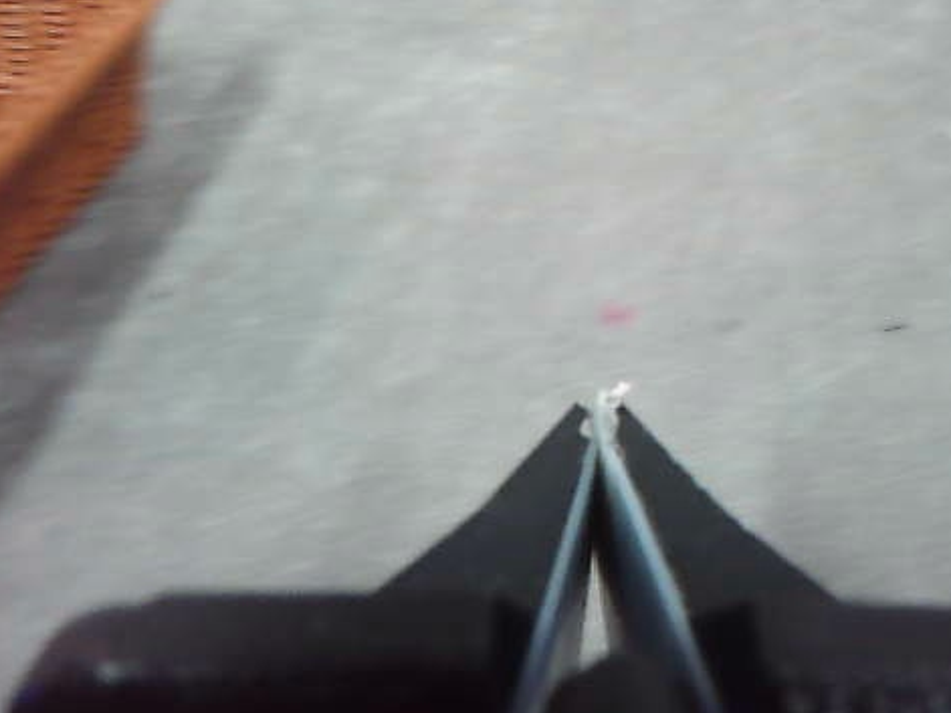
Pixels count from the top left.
Question: For a student exercise: find the displacement, in the gripper frame, from the fingertips to the basket located at (43, 29). Round it.
Answer: left: 0.24 metres, up: 0.02 metres and forward: 0.28 metres

